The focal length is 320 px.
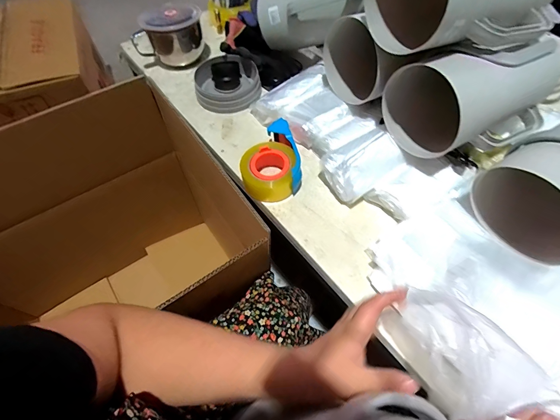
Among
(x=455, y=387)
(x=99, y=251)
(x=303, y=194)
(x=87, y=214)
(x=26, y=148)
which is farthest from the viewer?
(x=99, y=251)

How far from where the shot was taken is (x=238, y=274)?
1.716 ft

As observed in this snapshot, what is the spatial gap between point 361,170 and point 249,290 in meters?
0.296

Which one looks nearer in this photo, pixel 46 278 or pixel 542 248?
pixel 542 248

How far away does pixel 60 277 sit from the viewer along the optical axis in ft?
3.322

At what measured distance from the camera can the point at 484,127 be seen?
1.740ft

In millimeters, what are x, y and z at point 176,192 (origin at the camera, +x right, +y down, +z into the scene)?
(-348, -60, 1061)

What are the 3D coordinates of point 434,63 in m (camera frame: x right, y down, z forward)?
(0.235, -0.223, 0.481)

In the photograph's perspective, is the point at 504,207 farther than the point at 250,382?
Yes

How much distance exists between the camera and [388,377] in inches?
11.48

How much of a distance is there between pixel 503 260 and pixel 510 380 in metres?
0.247

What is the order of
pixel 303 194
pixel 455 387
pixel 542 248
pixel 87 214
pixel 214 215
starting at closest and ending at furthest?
pixel 455 387
pixel 542 248
pixel 303 194
pixel 87 214
pixel 214 215

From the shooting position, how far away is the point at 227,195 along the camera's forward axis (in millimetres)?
1190

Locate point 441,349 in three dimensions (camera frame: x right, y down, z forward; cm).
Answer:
(18.4, 15.9, 36.0)

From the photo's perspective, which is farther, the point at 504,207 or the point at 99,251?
the point at 99,251

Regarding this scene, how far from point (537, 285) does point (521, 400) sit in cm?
23.7

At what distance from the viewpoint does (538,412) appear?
0.246 metres

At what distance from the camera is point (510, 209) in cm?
48.8

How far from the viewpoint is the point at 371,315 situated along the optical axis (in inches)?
12.60

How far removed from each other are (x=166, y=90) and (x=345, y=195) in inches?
19.85

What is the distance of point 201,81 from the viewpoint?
752 millimetres

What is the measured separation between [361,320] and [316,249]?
0.237 meters

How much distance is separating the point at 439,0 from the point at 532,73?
238 millimetres
